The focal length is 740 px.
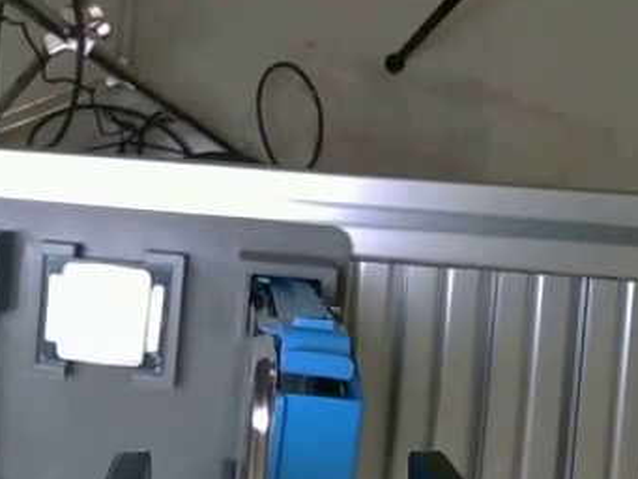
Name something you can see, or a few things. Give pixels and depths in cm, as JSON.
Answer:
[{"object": "disk", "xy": [307, 421], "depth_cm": 17.5}, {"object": "square silver CPU chip", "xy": [98, 313], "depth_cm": 30.6}]

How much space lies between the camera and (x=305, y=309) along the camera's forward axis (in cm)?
22.5

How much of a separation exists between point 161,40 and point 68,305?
910mm

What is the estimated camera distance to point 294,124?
116.3cm

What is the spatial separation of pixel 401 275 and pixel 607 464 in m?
0.125

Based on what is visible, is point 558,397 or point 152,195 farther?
point 558,397

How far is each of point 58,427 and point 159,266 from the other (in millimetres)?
87

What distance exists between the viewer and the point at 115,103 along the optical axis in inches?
43.13

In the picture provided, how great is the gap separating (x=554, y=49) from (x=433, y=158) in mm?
259

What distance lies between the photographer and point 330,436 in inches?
6.92

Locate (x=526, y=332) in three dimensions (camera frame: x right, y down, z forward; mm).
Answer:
(91, 41, 344)

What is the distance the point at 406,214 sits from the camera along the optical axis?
0.335 meters

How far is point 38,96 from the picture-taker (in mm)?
1041

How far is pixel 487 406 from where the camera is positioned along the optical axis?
1.132 ft

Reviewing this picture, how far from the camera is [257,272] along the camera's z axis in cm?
28.8

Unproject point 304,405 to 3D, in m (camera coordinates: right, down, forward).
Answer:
(-0.004, 0.038, 0.175)

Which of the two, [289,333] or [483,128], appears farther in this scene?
[483,128]

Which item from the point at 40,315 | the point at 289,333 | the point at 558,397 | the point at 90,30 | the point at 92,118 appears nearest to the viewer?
the point at 289,333
